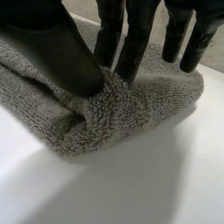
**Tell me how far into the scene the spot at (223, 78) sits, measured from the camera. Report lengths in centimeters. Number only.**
52.9

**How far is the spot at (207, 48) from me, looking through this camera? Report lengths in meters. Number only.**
0.597

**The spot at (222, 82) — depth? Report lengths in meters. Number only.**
0.491

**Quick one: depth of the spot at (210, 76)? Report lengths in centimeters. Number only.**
51.6

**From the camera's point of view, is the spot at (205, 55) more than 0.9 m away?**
no

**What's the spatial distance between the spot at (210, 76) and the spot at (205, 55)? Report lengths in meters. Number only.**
0.131

